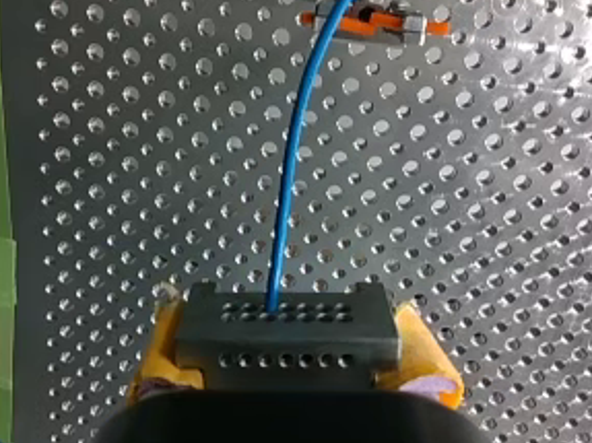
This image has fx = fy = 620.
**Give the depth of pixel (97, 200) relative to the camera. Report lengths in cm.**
36.9

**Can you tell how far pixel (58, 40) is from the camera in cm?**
33.8

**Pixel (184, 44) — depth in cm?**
33.4

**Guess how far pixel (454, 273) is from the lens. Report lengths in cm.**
36.9

